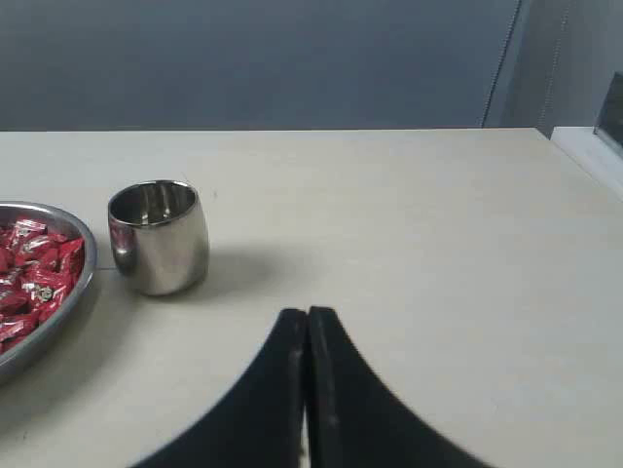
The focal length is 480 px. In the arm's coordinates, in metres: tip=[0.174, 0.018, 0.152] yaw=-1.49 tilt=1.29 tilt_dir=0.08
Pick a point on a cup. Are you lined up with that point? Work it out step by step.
Cup: pixel (159, 239)
Going straight down, the gripper lands: below the picture
Error right in the picture ≈ -0.106 m
Error up in the picture ≈ 0.189 m
Picture right, in the arm's axes = (cos(yaw), sin(yaw)) = (cos(-1.49), sin(-1.49)) = (0.081, -0.997)
Picture up, in the arm's axes = (-sin(yaw), cos(yaw)) = (0.997, 0.081)
Move = error right × picture right + error up × picture up = -0.106 × (0.081, -0.997) + 0.189 × (0.997, 0.081) = (0.180, 0.121) m
Target = tip + move = (0.174, 0.018) + (0.180, 0.121) = (0.354, 0.139) m
Distance to move = √(0.180² + 0.121²) = 0.217 m
Lined up (within 0.02 m)? 0.217 ≥ 0.02, so no
